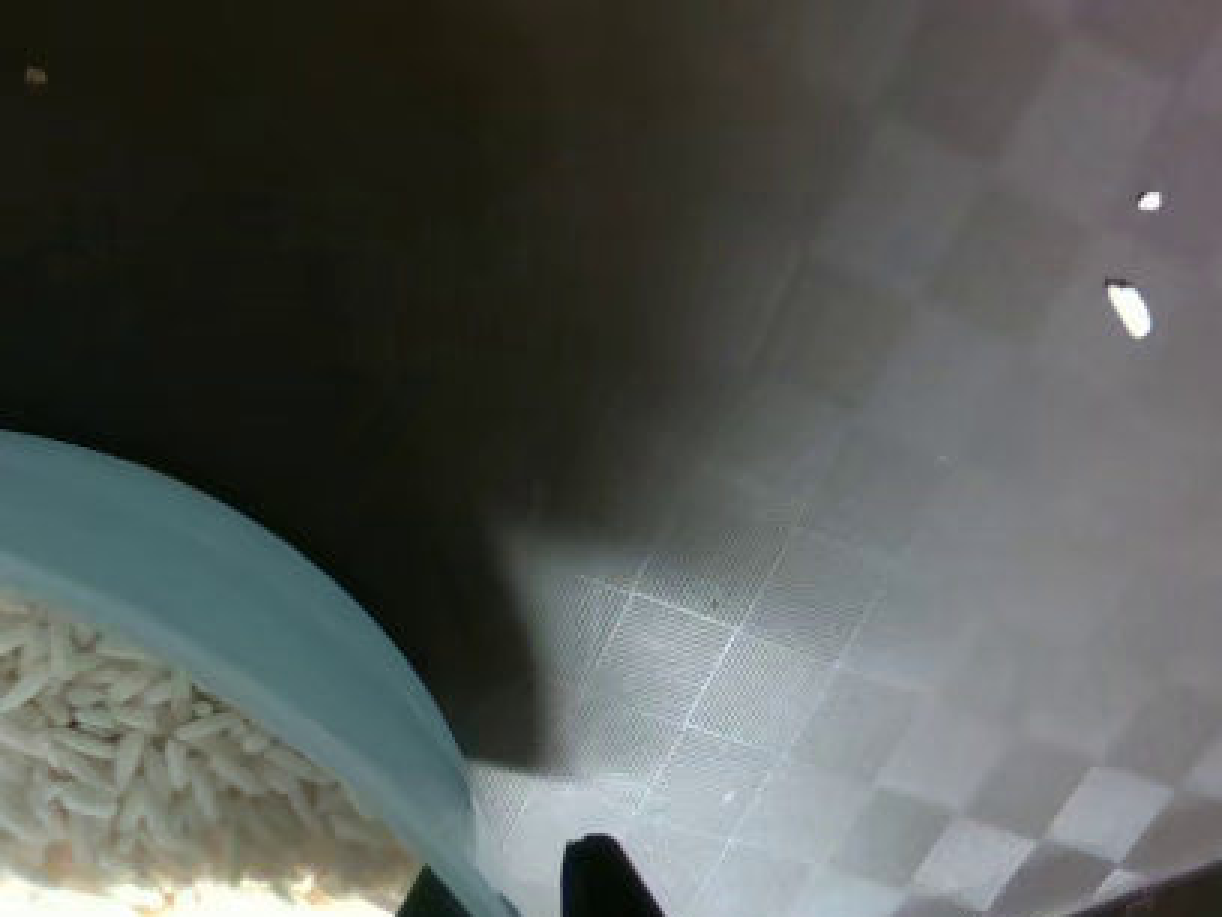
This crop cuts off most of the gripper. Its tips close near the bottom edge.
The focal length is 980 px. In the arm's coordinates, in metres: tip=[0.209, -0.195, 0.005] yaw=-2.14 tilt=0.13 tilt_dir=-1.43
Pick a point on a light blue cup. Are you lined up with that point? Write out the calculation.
Light blue cup: pixel (4, 504)
Spot straight below the gripper: (512, 798)
Gap right in the image ≈ -0.041 m
Gap up in the image ≈ 0.042 m
Image right, in the arm's axes = (cos(yaw), sin(yaw)) = (cos(-2.14), sin(-2.14)) = (-0.539, -0.842)
Image up, in the arm's axes = (-sin(yaw), cos(yaw)) = (0.842, -0.539)
Move = gap right × image right + gap up × image up = -0.041 × (-0.539, -0.842) + 0.042 × (0.842, -0.539) = (0.057, 0.012) m
Target = tip + move = (0.209, -0.195) + (0.057, 0.012) = (0.266, -0.183) m
Distance to move = √(0.057² + 0.012²) = 0.058 m
Lined up (within 0.02 m)? 0.058 ≥ 0.02, so no
